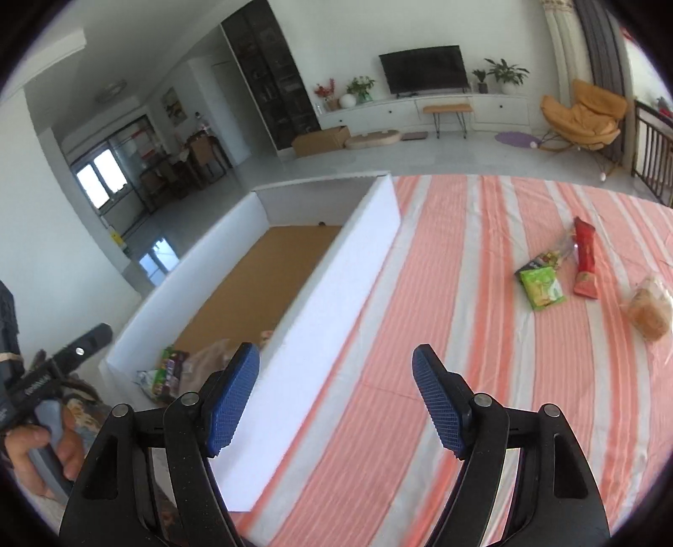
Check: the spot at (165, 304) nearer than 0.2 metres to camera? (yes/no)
no
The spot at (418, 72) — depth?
1.94 metres
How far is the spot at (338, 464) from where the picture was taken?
0.20 metres
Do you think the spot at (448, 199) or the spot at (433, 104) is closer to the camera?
the spot at (448, 199)
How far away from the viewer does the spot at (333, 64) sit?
2.21 metres
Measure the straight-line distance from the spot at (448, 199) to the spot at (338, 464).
0.45 metres
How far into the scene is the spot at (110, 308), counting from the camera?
1.59 metres
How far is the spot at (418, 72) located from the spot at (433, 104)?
0.42 metres
